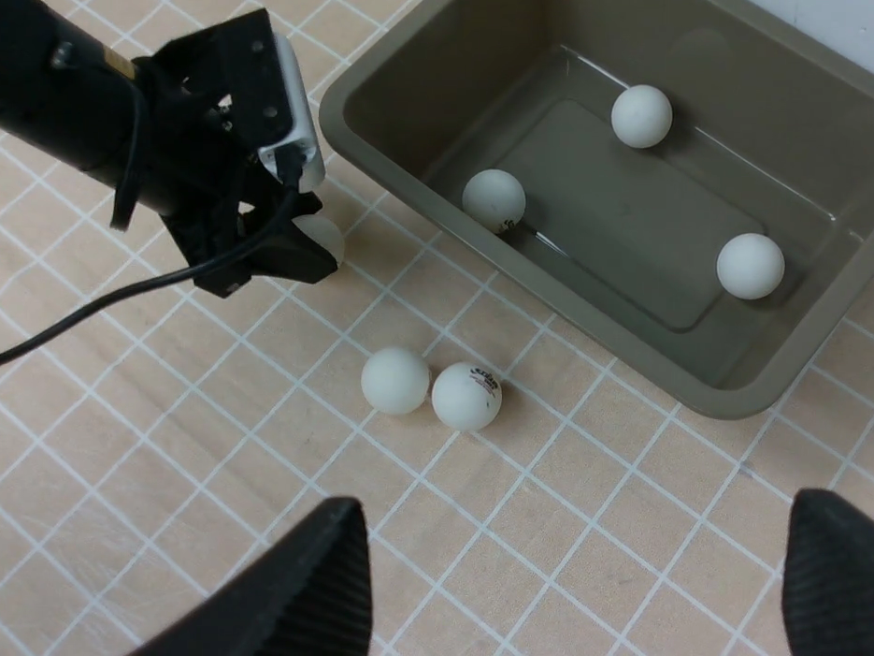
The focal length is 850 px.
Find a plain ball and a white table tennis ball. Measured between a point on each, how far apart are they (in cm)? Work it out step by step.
Plain ball: at (641, 111), depth: about 55.1 cm
White table tennis ball: at (750, 266), depth: about 51.1 cm
Difference across the image: about 12.0 cm
Depth difference = 55.1 - 51.1 = 4.0 cm
Straight-line distance = sqrt(difference across the image^2 + depth difference^2) = sqrt(12.0^2 + 4.0^2) = 12.6 cm
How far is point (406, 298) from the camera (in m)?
0.537
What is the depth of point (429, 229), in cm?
55.7
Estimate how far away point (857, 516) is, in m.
0.106
